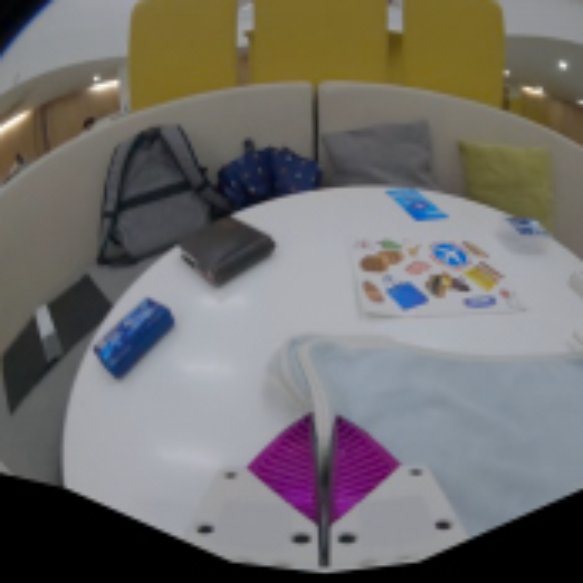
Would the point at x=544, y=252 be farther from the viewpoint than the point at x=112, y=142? nope
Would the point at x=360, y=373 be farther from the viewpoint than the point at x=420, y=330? nope
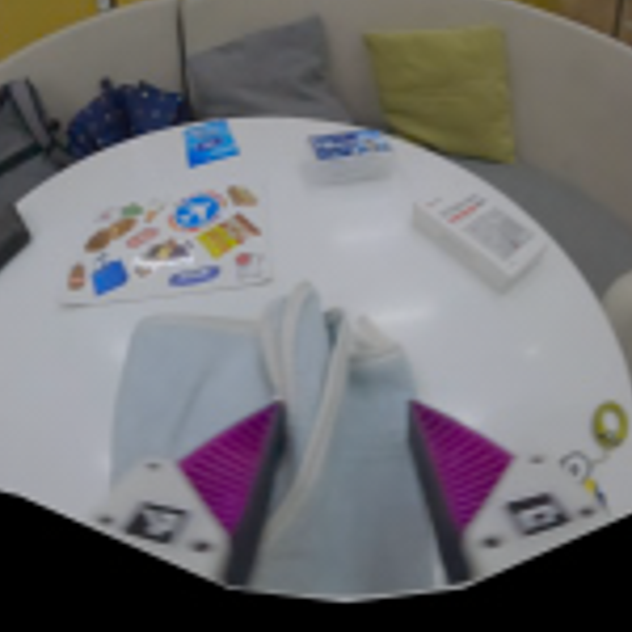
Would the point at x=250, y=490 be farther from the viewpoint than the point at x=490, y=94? nope
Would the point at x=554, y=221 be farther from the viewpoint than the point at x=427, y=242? yep
